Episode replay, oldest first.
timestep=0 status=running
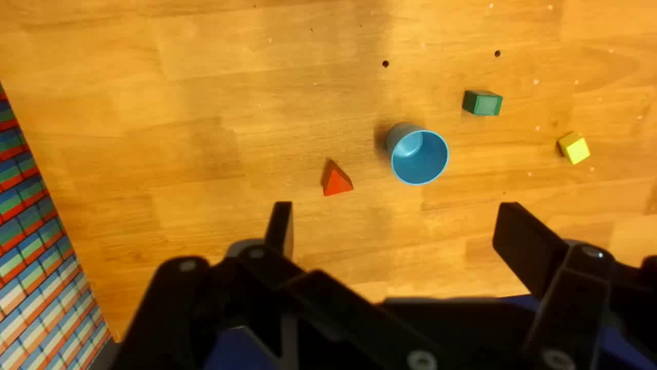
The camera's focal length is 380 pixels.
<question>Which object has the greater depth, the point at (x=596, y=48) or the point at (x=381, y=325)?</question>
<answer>The point at (x=596, y=48)</answer>
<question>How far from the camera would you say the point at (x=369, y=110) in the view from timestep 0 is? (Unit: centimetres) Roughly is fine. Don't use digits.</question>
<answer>Fifty-six centimetres</answer>
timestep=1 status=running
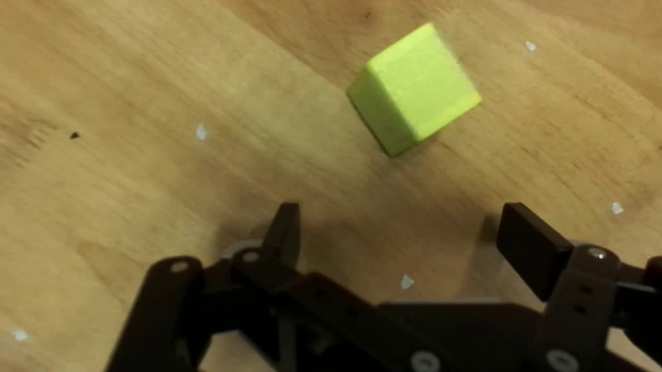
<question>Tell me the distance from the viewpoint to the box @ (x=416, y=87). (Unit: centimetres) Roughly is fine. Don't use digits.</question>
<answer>Thirteen centimetres</answer>
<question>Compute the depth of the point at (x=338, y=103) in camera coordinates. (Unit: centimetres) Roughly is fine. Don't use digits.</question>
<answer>Sixteen centimetres</answer>
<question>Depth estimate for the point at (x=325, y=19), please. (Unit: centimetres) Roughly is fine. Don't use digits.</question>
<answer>Sixteen centimetres</answer>
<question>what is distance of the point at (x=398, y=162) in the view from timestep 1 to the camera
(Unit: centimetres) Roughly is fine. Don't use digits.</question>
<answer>Seventeen centimetres</answer>
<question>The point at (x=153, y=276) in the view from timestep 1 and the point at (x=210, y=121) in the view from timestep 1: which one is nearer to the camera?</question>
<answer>The point at (x=153, y=276) in the view from timestep 1</answer>
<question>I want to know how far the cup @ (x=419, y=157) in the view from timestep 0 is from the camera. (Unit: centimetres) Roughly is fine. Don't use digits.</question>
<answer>Fifty-eight centimetres</answer>
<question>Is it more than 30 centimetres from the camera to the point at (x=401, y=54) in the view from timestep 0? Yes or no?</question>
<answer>Yes</answer>
